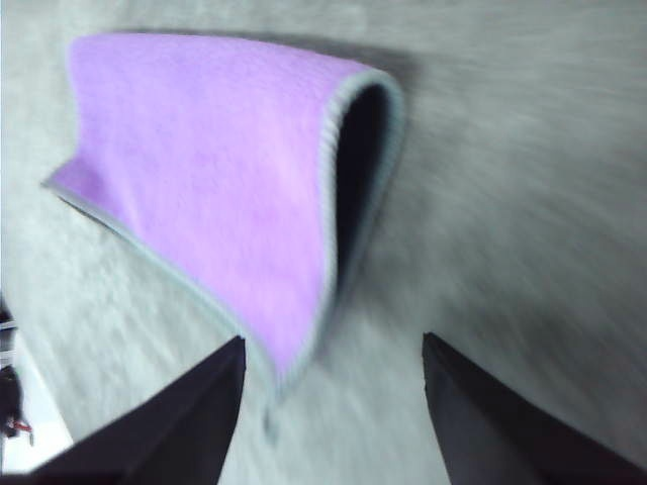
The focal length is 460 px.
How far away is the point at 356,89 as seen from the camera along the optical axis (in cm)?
12.7

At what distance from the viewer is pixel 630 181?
10.0cm

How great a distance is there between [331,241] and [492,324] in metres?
0.052

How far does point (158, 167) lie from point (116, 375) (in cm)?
14.9

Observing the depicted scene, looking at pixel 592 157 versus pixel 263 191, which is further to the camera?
pixel 263 191

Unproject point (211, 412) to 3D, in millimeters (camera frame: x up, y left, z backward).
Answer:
(-36, 25, -95)

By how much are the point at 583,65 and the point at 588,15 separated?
11 millimetres

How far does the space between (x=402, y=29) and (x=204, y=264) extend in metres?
0.125

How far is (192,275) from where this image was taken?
0.696 feet

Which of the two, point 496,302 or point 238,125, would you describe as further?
point 238,125

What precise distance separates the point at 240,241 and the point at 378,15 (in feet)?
0.318

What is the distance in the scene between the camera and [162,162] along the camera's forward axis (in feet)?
0.741

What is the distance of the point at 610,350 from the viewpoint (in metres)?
0.102

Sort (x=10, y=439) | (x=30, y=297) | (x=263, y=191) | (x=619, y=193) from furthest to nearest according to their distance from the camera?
(x=10, y=439) > (x=30, y=297) > (x=263, y=191) > (x=619, y=193)

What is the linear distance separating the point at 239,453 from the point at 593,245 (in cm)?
16.7

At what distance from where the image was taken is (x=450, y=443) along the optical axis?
3.96 inches

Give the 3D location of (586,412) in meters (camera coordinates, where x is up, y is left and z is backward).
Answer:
(-0.039, -0.058, -0.105)

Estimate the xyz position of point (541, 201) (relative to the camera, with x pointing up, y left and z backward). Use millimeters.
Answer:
(10, -51, -113)

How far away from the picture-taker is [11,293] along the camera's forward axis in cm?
48.9

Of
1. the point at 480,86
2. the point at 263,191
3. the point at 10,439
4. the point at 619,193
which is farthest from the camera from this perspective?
the point at 10,439

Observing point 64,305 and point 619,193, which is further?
point 64,305

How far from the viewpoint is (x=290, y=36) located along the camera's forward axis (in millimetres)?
177

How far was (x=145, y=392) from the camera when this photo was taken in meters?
0.266
